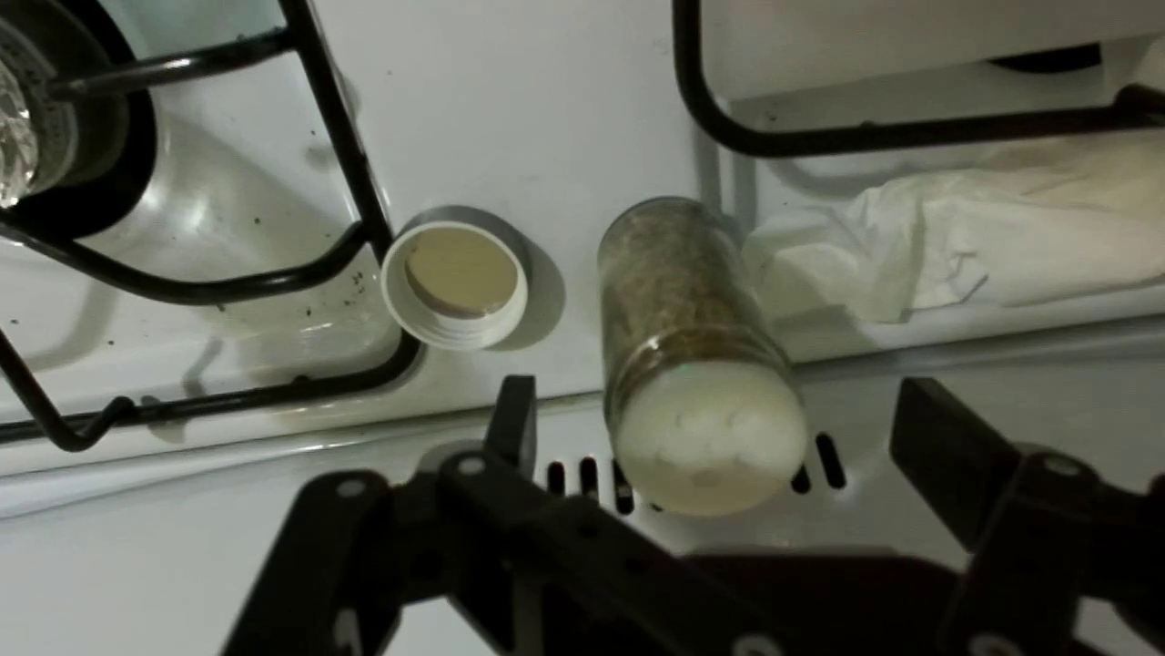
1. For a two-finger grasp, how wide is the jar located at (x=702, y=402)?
0.037 meters.
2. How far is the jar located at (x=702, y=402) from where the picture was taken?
0.133 meters.
